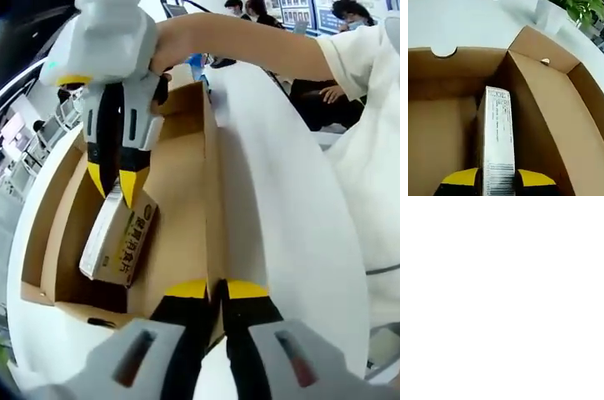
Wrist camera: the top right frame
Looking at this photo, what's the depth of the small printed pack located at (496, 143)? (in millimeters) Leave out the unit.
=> 122
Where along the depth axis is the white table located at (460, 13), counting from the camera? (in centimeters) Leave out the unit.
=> 41.4
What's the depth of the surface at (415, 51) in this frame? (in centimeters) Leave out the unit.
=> 12.4
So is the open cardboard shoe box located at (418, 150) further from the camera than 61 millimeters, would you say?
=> yes
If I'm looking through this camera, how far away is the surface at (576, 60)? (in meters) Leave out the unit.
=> 0.244
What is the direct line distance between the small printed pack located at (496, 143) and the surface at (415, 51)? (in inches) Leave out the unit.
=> 4.8
